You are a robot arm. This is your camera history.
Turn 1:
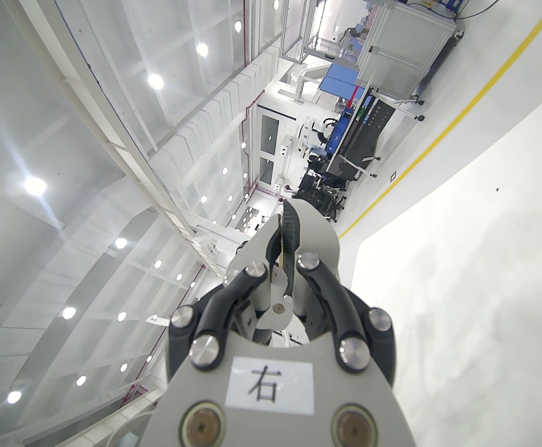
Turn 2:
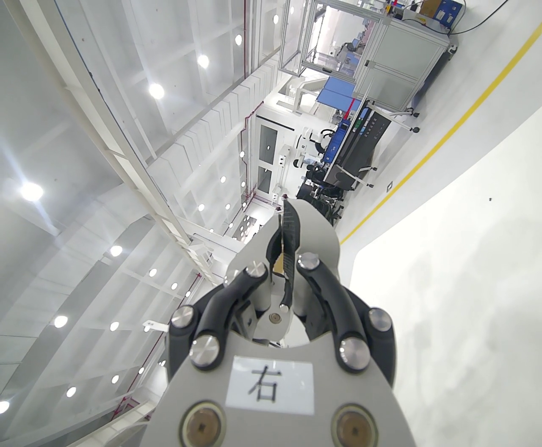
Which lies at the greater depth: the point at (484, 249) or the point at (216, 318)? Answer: point at (484, 249)
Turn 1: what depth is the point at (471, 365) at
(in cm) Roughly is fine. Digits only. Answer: 21
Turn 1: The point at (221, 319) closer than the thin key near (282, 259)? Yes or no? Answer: yes
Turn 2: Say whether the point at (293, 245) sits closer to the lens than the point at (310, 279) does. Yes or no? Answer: no
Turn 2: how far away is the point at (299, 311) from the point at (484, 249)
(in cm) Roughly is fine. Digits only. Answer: 32
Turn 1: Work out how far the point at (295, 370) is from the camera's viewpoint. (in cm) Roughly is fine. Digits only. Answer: 6
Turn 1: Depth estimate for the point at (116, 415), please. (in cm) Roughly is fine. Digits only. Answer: 482
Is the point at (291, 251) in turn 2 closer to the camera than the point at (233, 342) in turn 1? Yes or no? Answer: no
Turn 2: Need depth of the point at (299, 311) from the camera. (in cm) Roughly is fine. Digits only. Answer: 11
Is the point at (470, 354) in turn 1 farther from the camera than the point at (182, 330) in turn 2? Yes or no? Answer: yes
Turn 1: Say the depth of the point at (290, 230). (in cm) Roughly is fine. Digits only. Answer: 12
